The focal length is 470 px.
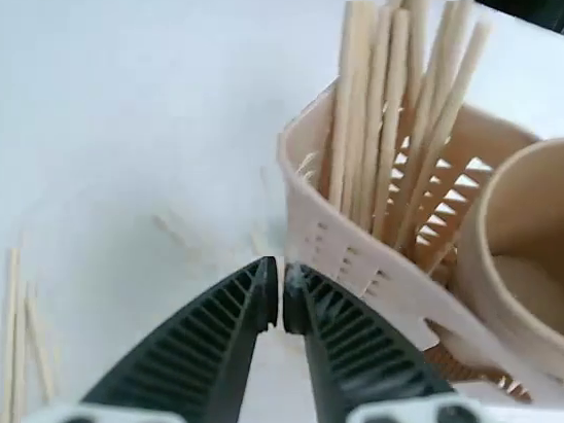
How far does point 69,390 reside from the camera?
290 mm

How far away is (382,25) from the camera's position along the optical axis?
190 millimetres

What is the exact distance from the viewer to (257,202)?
1.151 feet

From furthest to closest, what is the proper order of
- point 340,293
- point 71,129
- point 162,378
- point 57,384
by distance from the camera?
point 71,129, point 57,384, point 340,293, point 162,378

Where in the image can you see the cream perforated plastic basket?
(377, 276)

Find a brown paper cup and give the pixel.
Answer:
(548, 247)

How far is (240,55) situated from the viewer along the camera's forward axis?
16.56 inches

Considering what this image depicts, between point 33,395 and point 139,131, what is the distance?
0.203 metres

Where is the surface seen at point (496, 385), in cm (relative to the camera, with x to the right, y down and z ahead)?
(8.6, 7.0, 18.6)

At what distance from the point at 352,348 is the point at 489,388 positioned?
125 mm

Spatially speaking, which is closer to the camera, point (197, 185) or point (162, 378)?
point (162, 378)

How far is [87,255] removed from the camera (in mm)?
332

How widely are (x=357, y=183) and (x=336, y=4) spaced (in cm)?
28.7

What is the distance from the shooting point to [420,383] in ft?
0.284

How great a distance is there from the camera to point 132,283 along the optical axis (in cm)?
32.1

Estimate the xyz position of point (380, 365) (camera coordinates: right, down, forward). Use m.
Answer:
(0.019, 0.030, 0.092)

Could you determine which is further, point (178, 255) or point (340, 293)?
point (178, 255)

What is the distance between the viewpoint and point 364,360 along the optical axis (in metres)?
0.093

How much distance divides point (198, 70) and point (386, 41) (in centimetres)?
25.4
